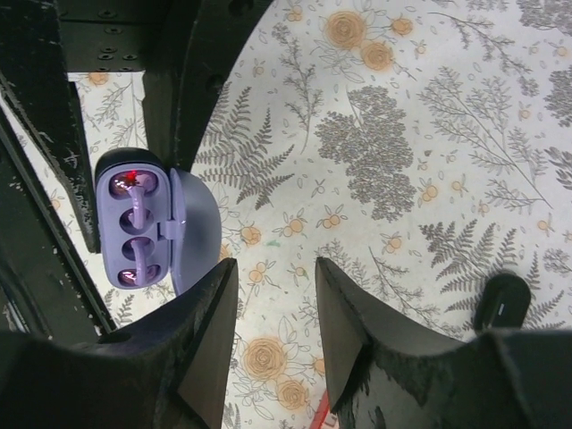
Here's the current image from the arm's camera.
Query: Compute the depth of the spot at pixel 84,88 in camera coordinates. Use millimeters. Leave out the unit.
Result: 380
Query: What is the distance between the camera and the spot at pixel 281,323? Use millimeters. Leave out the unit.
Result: 362
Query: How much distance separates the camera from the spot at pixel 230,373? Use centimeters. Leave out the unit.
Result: 35.8
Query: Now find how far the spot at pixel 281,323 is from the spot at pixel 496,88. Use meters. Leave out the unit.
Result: 0.307
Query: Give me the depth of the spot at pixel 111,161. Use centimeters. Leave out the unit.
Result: 14.0
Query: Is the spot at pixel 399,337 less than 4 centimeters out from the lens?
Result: No.
